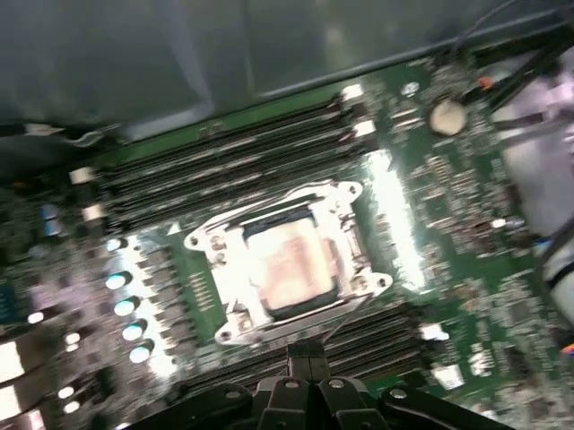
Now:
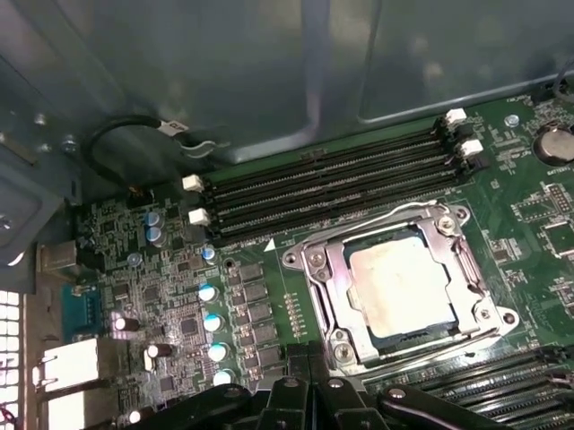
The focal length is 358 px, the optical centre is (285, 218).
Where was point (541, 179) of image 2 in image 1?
[427, 152]
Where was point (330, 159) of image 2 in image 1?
[228, 136]
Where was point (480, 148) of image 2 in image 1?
[370, 129]
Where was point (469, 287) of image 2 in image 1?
[352, 260]
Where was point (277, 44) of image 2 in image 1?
[139, 55]
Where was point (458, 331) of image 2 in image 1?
[339, 298]
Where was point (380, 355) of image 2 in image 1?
[274, 321]
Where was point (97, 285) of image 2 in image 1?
[5, 278]
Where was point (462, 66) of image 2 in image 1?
[356, 45]
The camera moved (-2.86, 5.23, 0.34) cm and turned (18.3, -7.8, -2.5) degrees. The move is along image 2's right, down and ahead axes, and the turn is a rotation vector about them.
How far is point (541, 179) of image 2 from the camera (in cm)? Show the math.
In image 1: (427, 152)
Lens distortion: small
Corrected for the turn = (427, 152) rotated by (-18.3, 7.8, 2.5) degrees = (487, 275)
Shift in y = 275 − 179 = 96 px
Pixels from centre = 275 − 218 = 57 px
Depth = (focal length × move down − pixels from centre × move ahead) / shift = (358 × 5.23 − 57 × 0.34) / 96 = (1872.34 − 19.38) / 96 = 1852.96 / 96 = 19.3 cm
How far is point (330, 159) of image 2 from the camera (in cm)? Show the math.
In image 1: (228, 136)
Lens distortion: small
Corrected for the turn = (228, 136) rotated by (-18.3, 7.8, 2.5) degrees = (279, 251)
Shift in y = 251 − 159 = 92 px
Pixels from centre = 251 − 218 = 33 px
Depth = (focal length × move down − pixels from centre × move ahead) / shift = (358 × 5.23 − 33 × 0.34) / 92 = (1872.34 − 11.22) / 92 = 1861.12 / 92 = 20.2 cm
